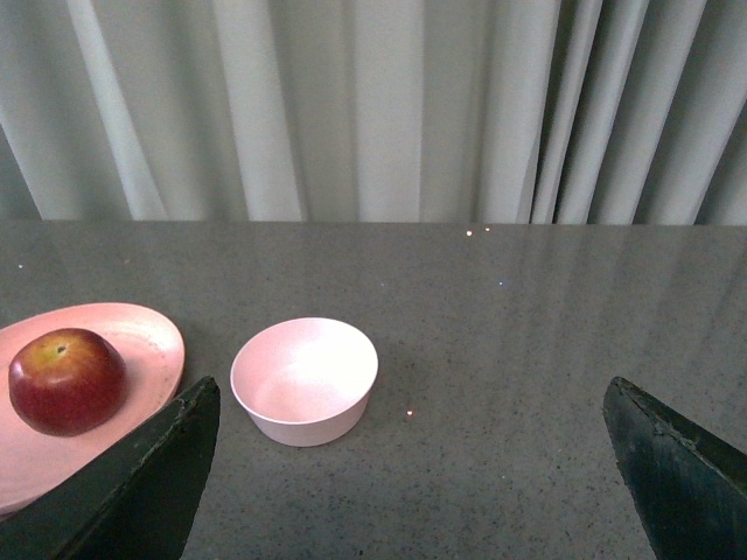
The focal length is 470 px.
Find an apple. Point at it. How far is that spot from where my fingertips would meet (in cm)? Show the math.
Where the fingertips would meet: at (410, 390), depth ~ 10.0 cm
Apple: at (68, 376), depth ~ 35.6 cm
Forward = object depth - fingertip depth = 35.6 - 10.0 = 25.6 cm
Right of the fingertips ~ -24.4 cm
Down from the fingertips ~ 4.8 cm
Distance = sqrt(forward**2 + right**2 + down**2) = sqrt(25.6**2 + (-24.4)**2 + 4.8**2) = 35.7 cm
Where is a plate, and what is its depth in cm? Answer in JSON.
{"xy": [37, 461], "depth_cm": 35.4}
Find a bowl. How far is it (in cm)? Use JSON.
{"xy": [301, 373], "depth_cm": 43.6}
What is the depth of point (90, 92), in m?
0.644
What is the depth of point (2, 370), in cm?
43.3
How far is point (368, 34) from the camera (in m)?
0.574
